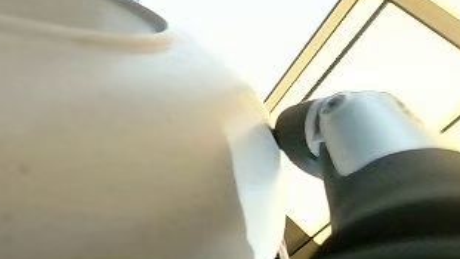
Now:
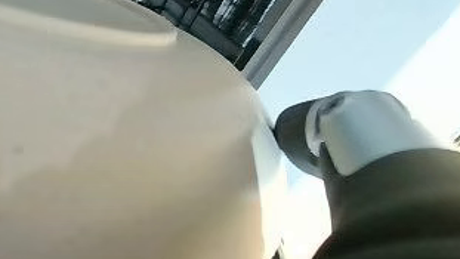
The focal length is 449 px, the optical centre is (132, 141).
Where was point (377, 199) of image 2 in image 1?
on the gripper
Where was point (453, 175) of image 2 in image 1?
on the gripper
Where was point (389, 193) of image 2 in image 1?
on the gripper
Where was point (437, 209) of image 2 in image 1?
on the gripper
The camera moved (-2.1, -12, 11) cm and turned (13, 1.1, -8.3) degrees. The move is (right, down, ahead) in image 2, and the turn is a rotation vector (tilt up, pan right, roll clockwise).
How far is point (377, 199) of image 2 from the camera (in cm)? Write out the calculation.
In image 1: it moves with the camera, so can't triangulate
Depth by eye ~ 6.3 cm
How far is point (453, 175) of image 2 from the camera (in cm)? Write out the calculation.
In image 1: it moves with the camera, so can't triangulate
Depth by eye ~ 6.2 cm
